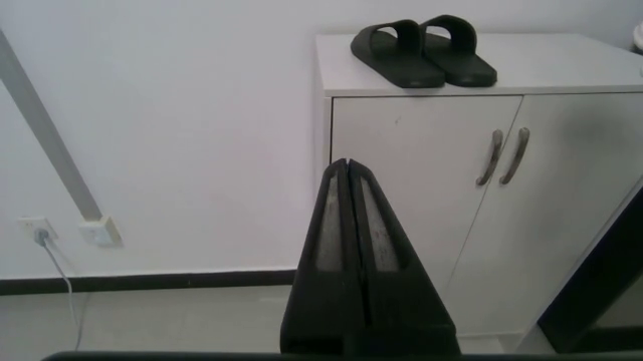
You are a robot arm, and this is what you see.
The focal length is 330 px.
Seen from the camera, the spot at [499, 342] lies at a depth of 74.7 cm.
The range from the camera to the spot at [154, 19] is 48.4 cm.
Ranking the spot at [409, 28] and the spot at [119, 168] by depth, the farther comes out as the spot at [119, 168].
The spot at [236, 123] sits 58.8 cm from the camera.
